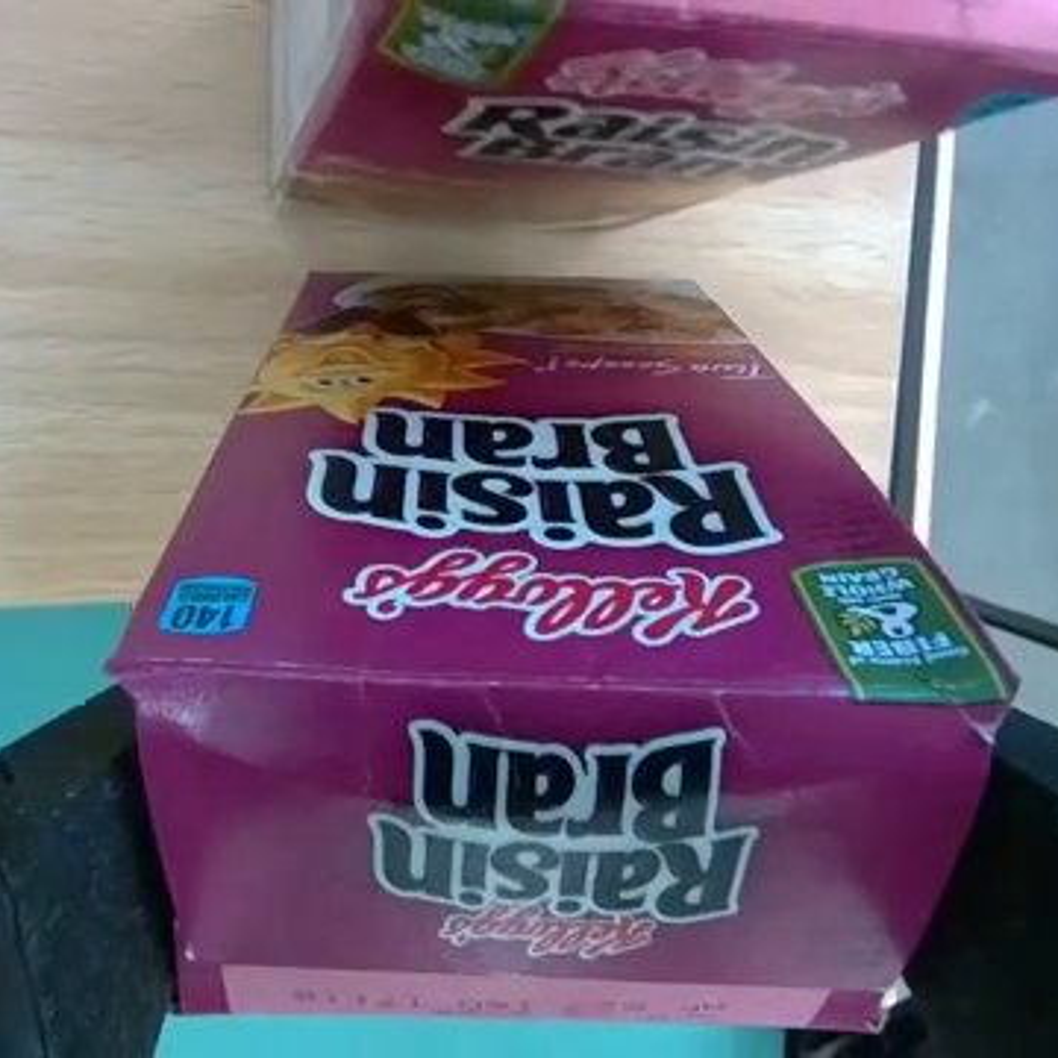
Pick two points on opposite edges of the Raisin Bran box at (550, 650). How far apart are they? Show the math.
Physical size ≈ 6.8 cm
Edges: (125, 639), (1003, 662)
Size in the image = √((1003 − 125)² + (662 − 639)²) = 878 px
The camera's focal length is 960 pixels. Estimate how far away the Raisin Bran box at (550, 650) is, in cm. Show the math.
Distance from the camera = focal length × physical size ÷ size in the image = 960 × 6.8 ÷ 878 = 7.4 cm
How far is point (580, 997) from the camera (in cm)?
8.7
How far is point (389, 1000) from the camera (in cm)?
8.8
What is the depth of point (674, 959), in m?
0.084
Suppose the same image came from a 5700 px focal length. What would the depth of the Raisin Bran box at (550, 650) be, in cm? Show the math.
Distance from the camera = focal length × physical size ÷ size in the image = 5700 × 6.8 ÷ 878 = 44.1 cm
